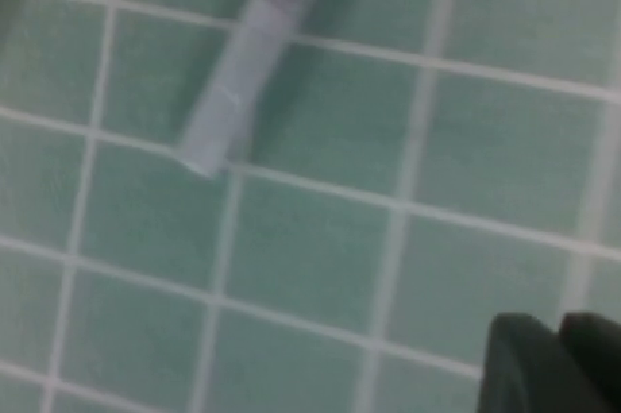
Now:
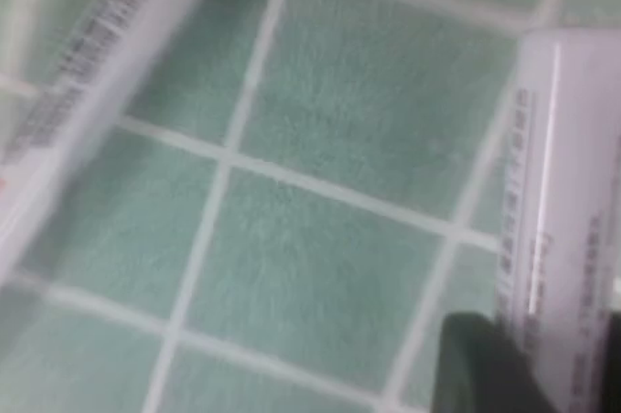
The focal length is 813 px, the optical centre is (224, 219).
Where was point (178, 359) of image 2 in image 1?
[117, 23]
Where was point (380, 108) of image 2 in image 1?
out of view
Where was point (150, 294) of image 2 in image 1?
out of view
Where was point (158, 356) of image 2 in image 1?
[103, 24]
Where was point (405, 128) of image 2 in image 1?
out of view
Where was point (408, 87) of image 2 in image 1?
out of view
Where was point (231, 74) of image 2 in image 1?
out of view
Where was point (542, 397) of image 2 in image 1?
on the gripper
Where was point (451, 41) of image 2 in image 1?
out of view
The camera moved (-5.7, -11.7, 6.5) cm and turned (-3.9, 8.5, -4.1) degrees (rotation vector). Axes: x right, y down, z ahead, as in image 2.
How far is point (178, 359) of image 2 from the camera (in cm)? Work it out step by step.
Match in image 1: (117, 23)
Lens distortion: small
Without the rotation = (117, 23) rotated by (3.9, -8.5, 4.1) degrees = (5, -56)
Parallax in y = -56 − 359 = -415 px
Pixels from centre = -56 − 219 = -275 px
Depth = (focal length × move down − pixels from centre × move ahead) / parallax = (813 × (-11.7) − (-275) × 6.5) / (-415) = (-9512.1 − (-1787.5)) / (-415) = -7724.6 / (-415) = 18.6 cm
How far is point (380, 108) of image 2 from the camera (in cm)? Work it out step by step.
Match in image 1: out of view, so can't triangulate
Depth by eye ≈ 16.9 cm
